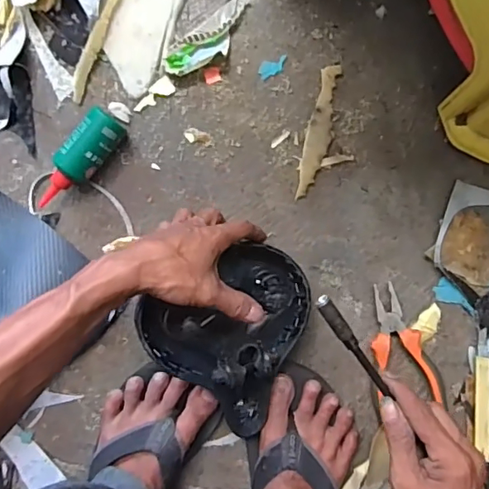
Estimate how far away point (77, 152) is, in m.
0.521
